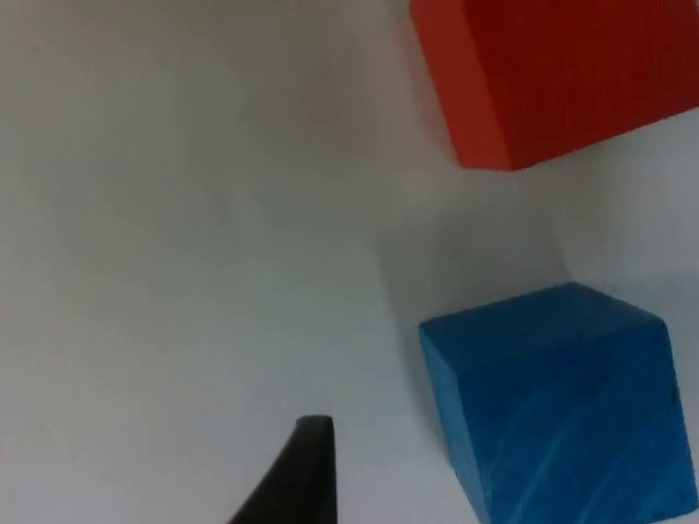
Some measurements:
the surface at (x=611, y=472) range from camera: 15 centimetres
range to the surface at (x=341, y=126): 18 centimetres
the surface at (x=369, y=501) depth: 20 centimetres
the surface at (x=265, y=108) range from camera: 18 centimetres
